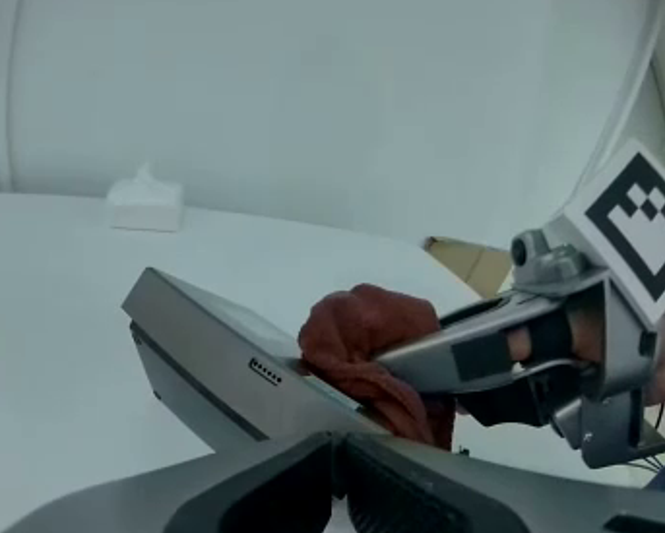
Input: Say the depth of the cloth at x=361, y=330. (in millimetres) Format: JSON
Output: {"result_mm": 156}
Input: So how far away from us is the small white box at x=142, y=200 in this picture? (in millimetres) Format: JSON
Output: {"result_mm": 353}
Input: What's nearer the camera in this picture, the spot at pixel x=72, y=320 or the spot at pixel x=586, y=357? Format: JSON
Output: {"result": "spot at pixel x=586, y=357"}
Input: Give me the range from the camera to the spot at pixel x=419, y=61. (in millimetres) Format: JSON
Output: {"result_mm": 552}
Input: Can you tell me which is farther away, the spot at pixel x=266, y=76 or the spot at pixel x=592, y=398? Format: JSON
Output: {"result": "spot at pixel x=266, y=76"}
Input: What's the depth to the spot at pixel x=231, y=460? (in millimetres) Format: JSON
Output: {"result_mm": 72}
